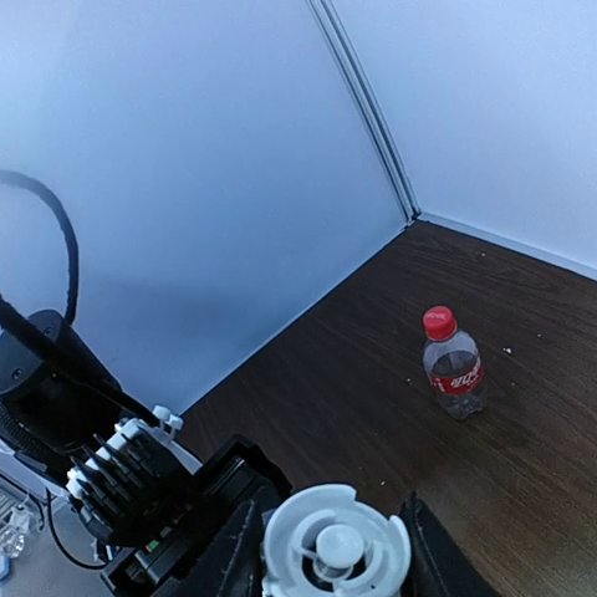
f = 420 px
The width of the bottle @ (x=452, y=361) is 0.059 m.
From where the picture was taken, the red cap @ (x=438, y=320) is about 0.398 m away.
